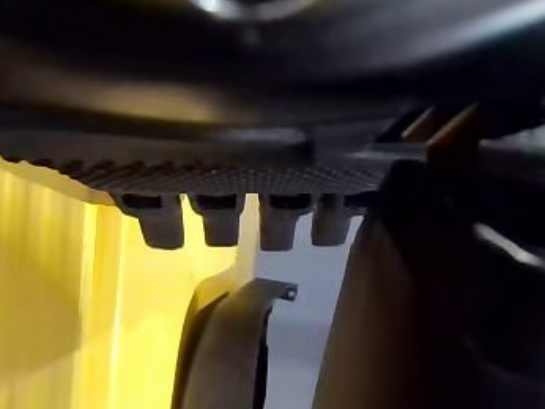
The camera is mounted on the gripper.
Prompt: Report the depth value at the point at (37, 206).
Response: About 13.0 centimeters.

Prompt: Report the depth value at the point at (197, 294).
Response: About 27.5 centimeters.

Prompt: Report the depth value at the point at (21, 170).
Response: About 12.8 centimeters.

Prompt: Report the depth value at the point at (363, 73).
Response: About 4.8 centimeters.

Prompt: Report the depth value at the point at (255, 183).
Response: About 8.0 centimeters.

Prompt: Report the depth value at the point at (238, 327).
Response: About 25.4 centimeters.

